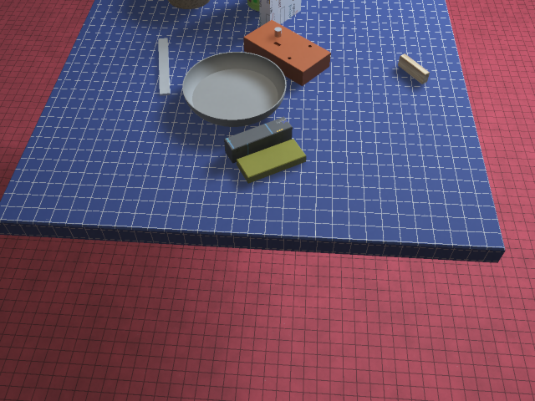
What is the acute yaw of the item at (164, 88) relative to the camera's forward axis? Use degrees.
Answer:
8 degrees.
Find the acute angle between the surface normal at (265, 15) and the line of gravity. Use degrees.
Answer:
90 degrees.
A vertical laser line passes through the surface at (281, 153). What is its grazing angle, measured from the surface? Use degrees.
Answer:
90 degrees.
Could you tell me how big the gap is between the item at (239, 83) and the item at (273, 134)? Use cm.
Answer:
1.3 cm.
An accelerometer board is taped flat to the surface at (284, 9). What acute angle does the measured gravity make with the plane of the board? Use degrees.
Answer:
0 degrees.
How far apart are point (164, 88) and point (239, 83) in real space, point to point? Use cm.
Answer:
10.6 cm.
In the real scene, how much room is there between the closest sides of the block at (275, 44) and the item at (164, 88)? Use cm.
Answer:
11.3 cm.
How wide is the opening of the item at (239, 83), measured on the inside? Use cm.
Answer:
13.7 cm.
